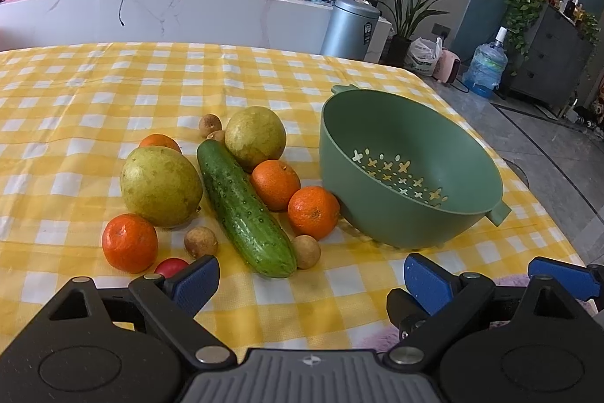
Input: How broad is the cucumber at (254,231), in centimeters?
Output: Around 3.7 centimeters, I'd say.
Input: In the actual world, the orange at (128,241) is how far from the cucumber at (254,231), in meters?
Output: 0.093 meters
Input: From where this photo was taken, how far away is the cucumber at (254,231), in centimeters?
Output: It's about 23.9 centimeters away.
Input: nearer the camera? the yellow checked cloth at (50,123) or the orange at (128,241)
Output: Looks like the orange.
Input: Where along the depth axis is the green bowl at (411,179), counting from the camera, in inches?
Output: Approximately 15.8 inches.
